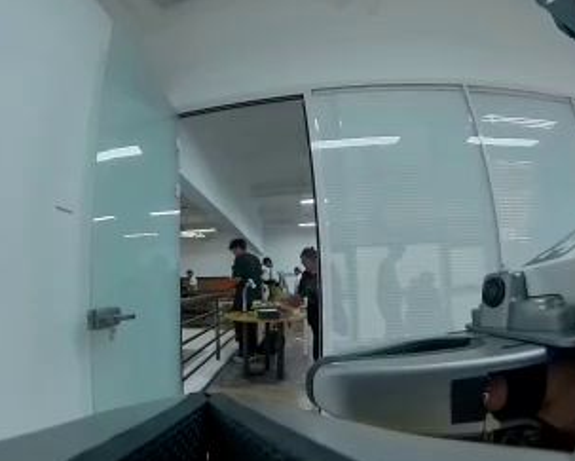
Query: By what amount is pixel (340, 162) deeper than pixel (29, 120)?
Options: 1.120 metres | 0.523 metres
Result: 1.120 metres
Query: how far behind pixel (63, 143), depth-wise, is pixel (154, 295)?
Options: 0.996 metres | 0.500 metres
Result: 0.500 metres
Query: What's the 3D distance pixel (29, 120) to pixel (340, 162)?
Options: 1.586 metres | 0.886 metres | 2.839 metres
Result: 1.586 metres
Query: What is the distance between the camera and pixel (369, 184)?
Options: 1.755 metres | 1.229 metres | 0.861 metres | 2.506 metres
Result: 1.755 metres
